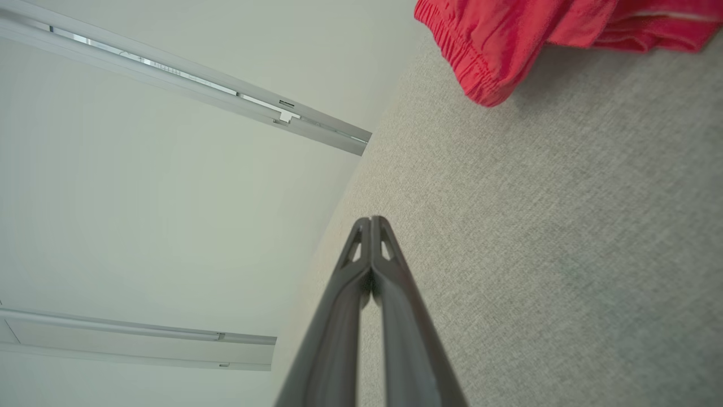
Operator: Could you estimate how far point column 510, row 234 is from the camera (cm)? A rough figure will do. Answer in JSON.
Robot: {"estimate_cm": 15}
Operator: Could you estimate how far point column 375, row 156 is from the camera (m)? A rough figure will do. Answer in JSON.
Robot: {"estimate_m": 0.36}
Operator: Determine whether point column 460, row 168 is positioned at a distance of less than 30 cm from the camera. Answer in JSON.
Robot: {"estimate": true}
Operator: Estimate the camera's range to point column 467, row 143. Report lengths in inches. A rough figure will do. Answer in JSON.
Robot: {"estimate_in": 8}
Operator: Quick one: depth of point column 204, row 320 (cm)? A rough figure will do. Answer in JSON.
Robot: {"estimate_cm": 103}
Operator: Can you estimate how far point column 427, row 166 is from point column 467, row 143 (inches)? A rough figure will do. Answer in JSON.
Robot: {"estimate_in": 2}
